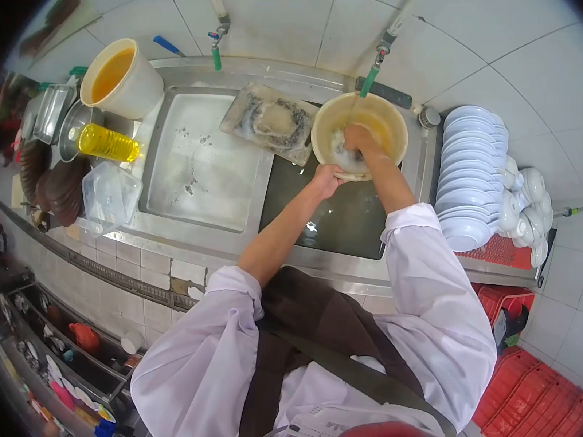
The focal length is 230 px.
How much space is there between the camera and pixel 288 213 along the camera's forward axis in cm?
48.8

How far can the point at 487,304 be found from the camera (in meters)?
0.911

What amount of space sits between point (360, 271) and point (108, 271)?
2214mm

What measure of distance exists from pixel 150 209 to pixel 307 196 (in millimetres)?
591

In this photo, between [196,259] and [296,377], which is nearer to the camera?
[296,377]

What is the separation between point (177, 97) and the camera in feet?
2.226

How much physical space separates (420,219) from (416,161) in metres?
0.457

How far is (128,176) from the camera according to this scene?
2.054 ft

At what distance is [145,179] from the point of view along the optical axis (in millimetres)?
656

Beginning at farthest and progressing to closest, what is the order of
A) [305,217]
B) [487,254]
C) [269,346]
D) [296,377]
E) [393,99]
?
1. [487,254]
2. [393,99]
3. [305,217]
4. [269,346]
5. [296,377]

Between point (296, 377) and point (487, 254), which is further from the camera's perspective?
point (487, 254)

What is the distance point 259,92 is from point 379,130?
39.1 centimetres

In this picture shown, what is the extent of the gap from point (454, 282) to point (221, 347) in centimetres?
27.8

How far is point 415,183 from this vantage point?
0.676m

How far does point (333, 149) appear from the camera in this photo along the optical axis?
2.195ft

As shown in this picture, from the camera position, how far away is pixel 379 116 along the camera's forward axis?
579 millimetres

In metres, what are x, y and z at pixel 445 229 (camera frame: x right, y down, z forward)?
(0.478, 0.031, 0.579)

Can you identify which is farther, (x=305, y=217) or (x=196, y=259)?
(x=196, y=259)

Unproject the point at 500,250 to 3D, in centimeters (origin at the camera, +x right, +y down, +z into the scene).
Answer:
(98.4, 14.3, 70.8)

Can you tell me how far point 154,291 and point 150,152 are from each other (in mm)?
1474

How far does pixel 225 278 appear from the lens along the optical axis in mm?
353

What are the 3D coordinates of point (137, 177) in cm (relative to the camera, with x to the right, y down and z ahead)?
(-53.8, -14.7, 63.6)

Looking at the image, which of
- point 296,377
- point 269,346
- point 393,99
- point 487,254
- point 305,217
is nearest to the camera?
point 296,377
